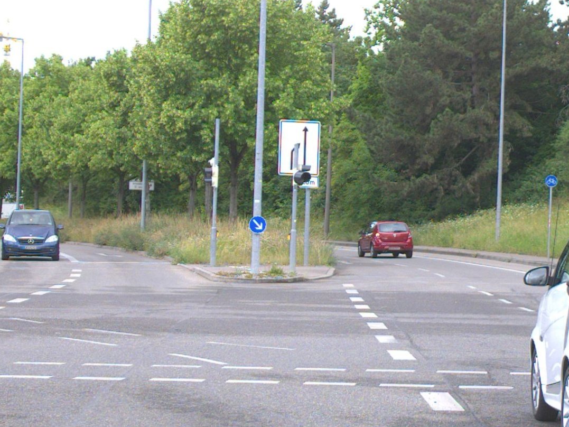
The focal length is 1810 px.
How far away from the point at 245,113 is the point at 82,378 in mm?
44759

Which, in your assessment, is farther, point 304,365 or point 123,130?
point 123,130

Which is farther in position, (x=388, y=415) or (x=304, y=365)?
(x=304, y=365)

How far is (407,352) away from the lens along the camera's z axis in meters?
20.5

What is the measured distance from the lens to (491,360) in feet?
63.7

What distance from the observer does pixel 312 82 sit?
62.3 metres

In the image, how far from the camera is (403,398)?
15.2 m

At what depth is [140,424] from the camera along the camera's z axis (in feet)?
41.9

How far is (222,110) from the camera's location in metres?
61.0

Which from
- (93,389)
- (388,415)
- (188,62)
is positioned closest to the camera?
(388,415)

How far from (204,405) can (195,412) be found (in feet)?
1.55

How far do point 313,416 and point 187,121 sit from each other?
4763 cm

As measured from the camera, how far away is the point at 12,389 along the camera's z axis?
15.2 m

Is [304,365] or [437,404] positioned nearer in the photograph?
[437,404]

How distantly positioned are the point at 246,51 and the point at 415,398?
48.1 m

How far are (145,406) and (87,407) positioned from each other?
0.43 metres

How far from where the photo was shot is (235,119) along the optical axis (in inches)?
2410

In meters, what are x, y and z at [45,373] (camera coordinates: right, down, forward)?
(-2.24, 1.49, 17.02)

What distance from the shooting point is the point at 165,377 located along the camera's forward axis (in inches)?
656

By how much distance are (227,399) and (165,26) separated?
59.2 metres

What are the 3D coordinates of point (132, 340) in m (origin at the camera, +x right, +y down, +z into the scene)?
(-1.87, 1.55, 22.32)

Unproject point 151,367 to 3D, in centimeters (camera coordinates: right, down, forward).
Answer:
(-133, 152, 1813)

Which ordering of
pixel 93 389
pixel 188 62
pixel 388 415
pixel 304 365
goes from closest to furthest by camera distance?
pixel 388 415, pixel 93 389, pixel 304 365, pixel 188 62
